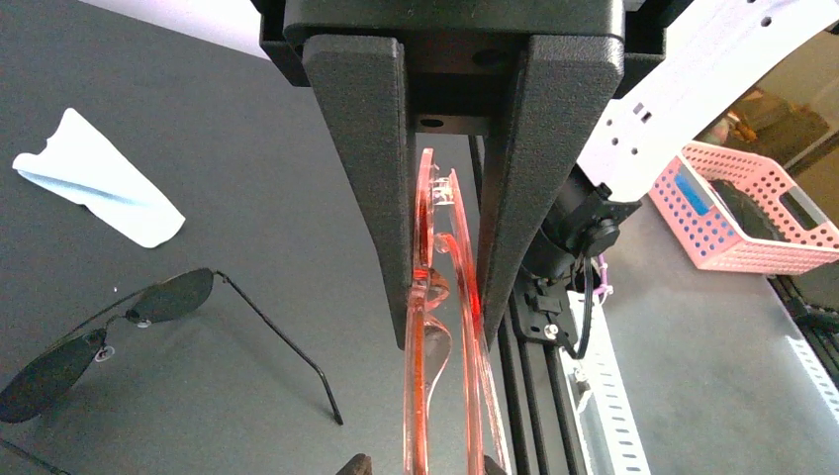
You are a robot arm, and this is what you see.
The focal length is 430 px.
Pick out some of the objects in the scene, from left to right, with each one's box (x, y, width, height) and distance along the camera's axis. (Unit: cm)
1. black sunglasses: [0, 268, 343, 206]; 24.7 cm
2. white tissue: [13, 109, 172, 139]; 36.8 cm
3. pink plastic basket: [650, 142, 189, 133]; 60.5 cm

